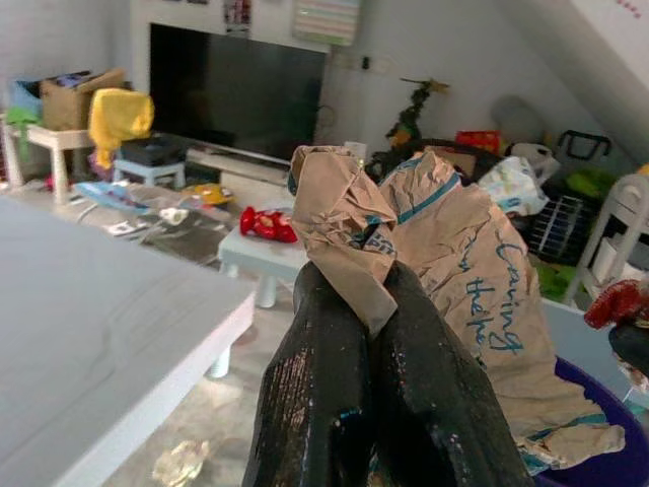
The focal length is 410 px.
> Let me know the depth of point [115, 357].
I'd say 33.7 cm.
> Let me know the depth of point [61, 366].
I'd say 32.1 cm.
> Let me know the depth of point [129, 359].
I'd say 33.7 cm.
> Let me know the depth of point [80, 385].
I'd say 30.7 cm.
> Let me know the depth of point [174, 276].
I'd say 45.9 cm.
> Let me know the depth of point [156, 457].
I'd say 103.7 cm.
